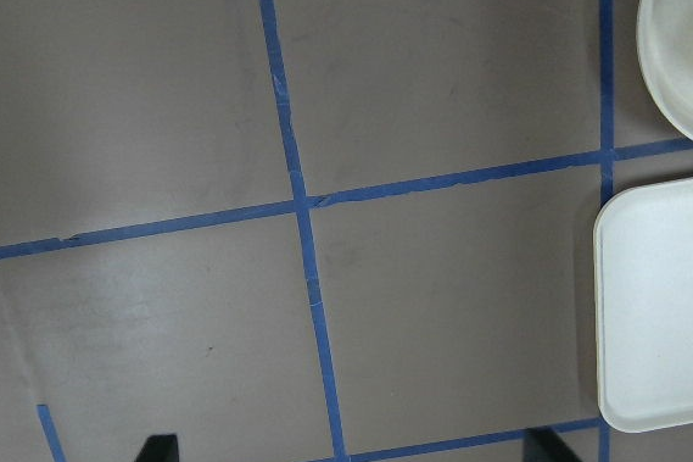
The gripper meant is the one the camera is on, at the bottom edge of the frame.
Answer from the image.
> Fingertips: closer than 95 centimeters to the tray seen at <644, 315>? Format: JSON
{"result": true}
> The gripper must shift which way to line up with the plate seen at <669, 10>, left or right? Format: JSON
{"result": "right"}
> If the end effector travels 40 centimeters straight along where it's pointed, does it stop short of the plate seen at <669, 10>? Format: JSON
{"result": false}
> in my own camera frame should I move up or down so I'm pointing straight at the plate seen at <669, 10>
Format: JSON
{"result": "up"}
